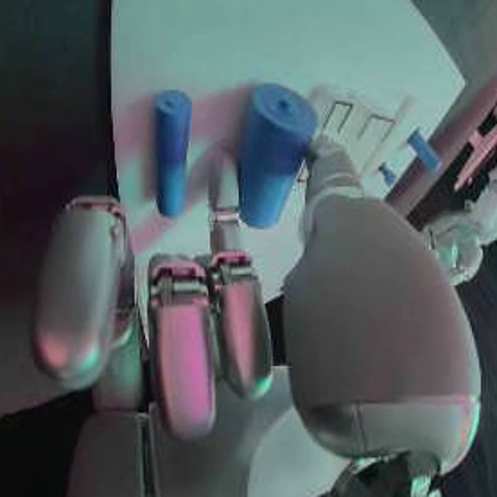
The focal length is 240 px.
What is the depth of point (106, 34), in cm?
6.1
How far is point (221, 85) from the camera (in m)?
0.10
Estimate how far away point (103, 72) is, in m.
0.07
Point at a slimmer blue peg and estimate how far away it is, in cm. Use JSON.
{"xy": [171, 151], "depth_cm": 8.9}
